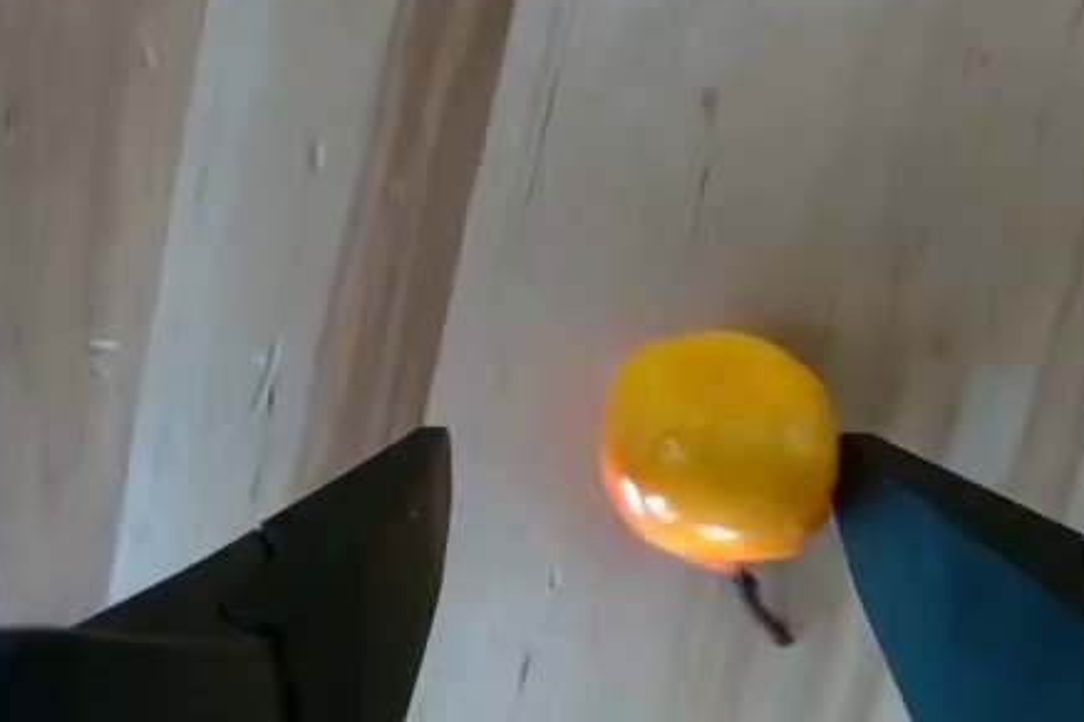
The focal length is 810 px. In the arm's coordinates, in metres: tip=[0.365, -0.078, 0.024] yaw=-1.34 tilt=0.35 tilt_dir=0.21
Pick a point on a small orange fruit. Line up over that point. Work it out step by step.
Small orange fruit: at (718, 447)
Where the gripper would land: (645, 480)
Error right in the picture: about 0.007 m
Error up in the picture: about 0.005 m
Picture right, in the arm's axes = (cos(yaw), sin(yaw)) = (cos(-1.34), sin(-1.34)) = (0.229, -0.973)
Picture up, in the arm's axes = (-sin(yaw), cos(yaw)) = (0.973, 0.229)
Move = error right * picture right + error up * picture up = 0.007 * (0.229, -0.973) + 0.005 * (0.973, 0.229) = (0.006, -0.006) m
New position = tip + move = (0.365, -0.078) + (0.006, -0.006) = (0.371, -0.084) m
Distance to move = sqrt(0.006^2 + (-0.006)^2) = 0.008 m
Already lined up (within 0.02 m)? 0.008 < 0.02, so yes
